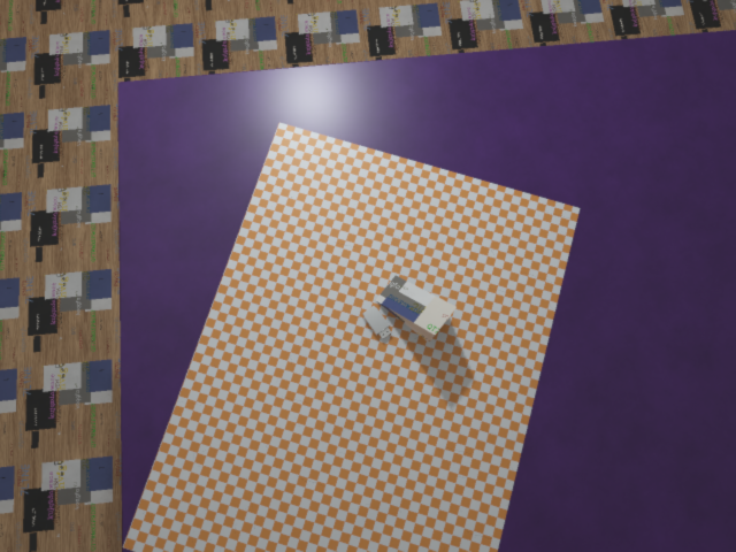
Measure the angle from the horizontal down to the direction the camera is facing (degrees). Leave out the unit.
76
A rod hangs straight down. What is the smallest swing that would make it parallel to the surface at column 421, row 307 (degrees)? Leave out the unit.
52
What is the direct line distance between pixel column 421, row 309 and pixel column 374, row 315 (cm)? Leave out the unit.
7
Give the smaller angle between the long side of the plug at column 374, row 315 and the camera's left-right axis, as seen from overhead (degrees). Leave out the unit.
54
